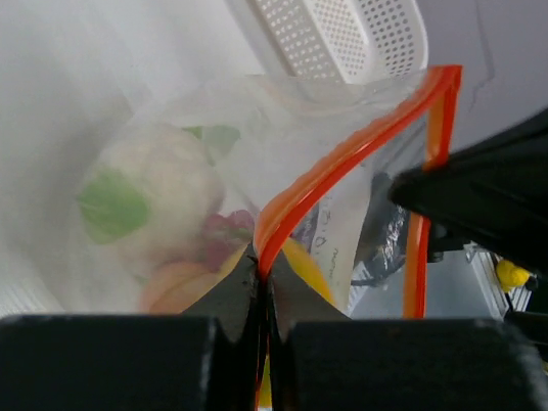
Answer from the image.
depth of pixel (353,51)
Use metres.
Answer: I'd estimate 0.607 meters.
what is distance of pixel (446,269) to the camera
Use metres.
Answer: Close to 0.740 meters.
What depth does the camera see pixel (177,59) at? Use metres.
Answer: 0.408 meters from the camera.
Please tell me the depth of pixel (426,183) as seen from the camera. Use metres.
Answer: It's roughly 0.185 meters from the lens.
